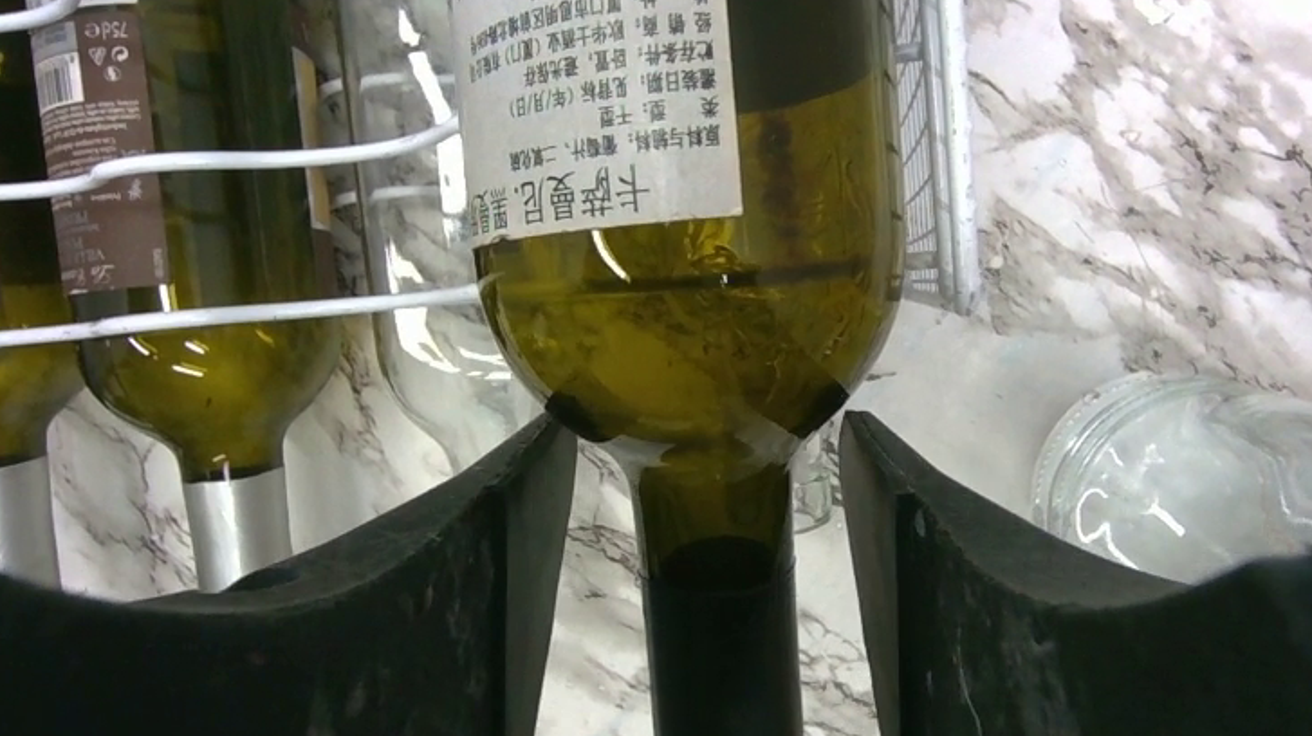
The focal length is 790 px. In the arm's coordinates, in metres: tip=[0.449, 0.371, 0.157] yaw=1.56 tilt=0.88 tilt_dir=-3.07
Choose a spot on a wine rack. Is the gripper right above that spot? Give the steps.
Wine rack: pixel (944, 152)
Spot straight below the gripper: (711, 427)
Error right in the image: about 0.042 m
Error up in the image: about 0.046 m
Image right, in the arm's axes = (cos(yaw), sin(yaw)) = (cos(1.56), sin(1.56)) = (0.011, 1.000)
Image up, in the arm's axes = (-sin(yaw), cos(yaw)) = (-1.000, 0.011)
Move = error right * image right + error up * image up = 0.042 * (0.011, 1.000) + 0.046 * (-1.000, 0.011) = (-0.046, 0.043) m
Goal = tip + move = (0.449, 0.371) + (-0.046, 0.043) = (0.403, 0.414) m
Distance to move = sqrt((-0.046)^2 + 0.043^2) = 0.063 m
Lined up (within 0.02 m)? 0.063 >= 0.02, so no
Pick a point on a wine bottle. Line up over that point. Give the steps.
Wine bottle: pixel (24, 377)
Spot straight below the gripper: (711, 427)
Error right in the image: about -0.249 m
Error up in the image: about 0.004 m
Image right, in the arm's axes = (cos(yaw), sin(yaw)) = (cos(1.56), sin(1.56)) = (0.011, 1.000)
Image up, in the arm's axes = (-sin(yaw), cos(yaw)) = (-1.000, 0.011)
Move = error right * image right + error up * image up = -0.249 * (0.011, 1.000) + 0.004 * (-1.000, 0.011) = (-0.007, -0.249) m
Goal = tip + move = (0.449, 0.371) + (-0.007, -0.249) = (0.442, 0.122) m
Distance to move = sqrt((-0.007)^2 + (-0.249)^2) = 0.249 m
Lined up already (within 0.02 m)? 0.249 >= 0.02, so no
